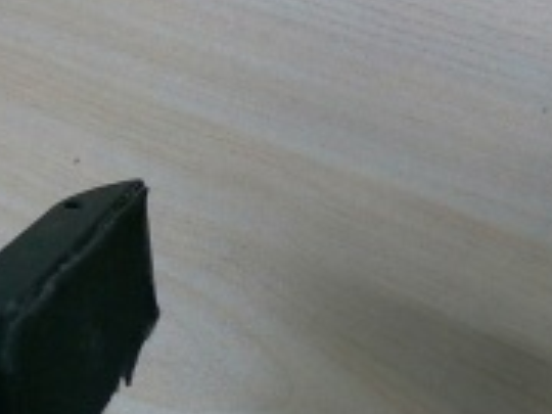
Input: Work out which of the spot at (200, 317) and the spot at (56, 299) is closer to the camera.
Output: spot at (56, 299)
Input: what's the real distance the spot at (280, 305) to the spot at (200, 317)
Report lengths in cm. No need to be exact.
Output: 2
Input: Camera distance of the spot at (240, 400)? Report lengths in cm. No need to be exact.
Output: 14
Input: What's the z-distance of the spot at (280, 305) from the camera? Report lengths in cm. No need to be exact.
Output: 14
Input: Find the distance between the spot at (13, 394) and the camera. Report lengths in cm. No need to be exact.
Output: 7
Input: Tell me the distance between the camera and the spot at (222, 213). Report lengths in cm. No need to be exact.
Output: 15
Input: How far from the camera would you say the spot at (369, 323) is? Report lengths in cm. No need to be exact.
Output: 14
